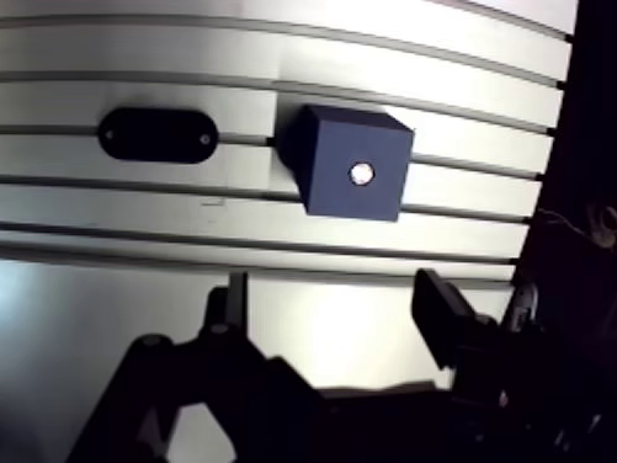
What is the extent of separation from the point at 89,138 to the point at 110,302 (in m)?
0.165

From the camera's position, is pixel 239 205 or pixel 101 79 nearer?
pixel 101 79

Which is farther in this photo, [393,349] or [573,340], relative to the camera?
[573,340]

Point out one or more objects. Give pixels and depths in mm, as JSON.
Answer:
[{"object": "blue block", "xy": [328, 190], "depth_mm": 357}, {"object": "bolt", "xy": [358, 174], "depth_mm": 356}]

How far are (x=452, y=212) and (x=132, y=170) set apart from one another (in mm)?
313

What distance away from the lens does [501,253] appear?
492mm

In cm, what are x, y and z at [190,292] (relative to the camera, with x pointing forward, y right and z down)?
(44.6, -11.4, 5.9)

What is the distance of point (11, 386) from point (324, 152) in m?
0.462

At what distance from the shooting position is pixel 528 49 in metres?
0.399

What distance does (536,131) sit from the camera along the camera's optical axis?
17.43 inches

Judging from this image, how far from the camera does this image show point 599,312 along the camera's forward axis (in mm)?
1925

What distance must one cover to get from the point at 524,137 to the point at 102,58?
0.402 metres

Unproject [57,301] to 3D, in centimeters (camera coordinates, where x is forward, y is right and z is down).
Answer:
(42.9, -25.4, 7.1)

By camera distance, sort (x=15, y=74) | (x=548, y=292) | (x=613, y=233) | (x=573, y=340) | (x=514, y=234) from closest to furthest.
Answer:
(x=15, y=74)
(x=514, y=234)
(x=613, y=233)
(x=548, y=292)
(x=573, y=340)

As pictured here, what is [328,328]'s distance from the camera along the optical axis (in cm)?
48.7

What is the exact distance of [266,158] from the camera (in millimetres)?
412

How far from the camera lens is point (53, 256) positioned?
41.6 centimetres

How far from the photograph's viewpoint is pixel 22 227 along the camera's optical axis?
409 millimetres
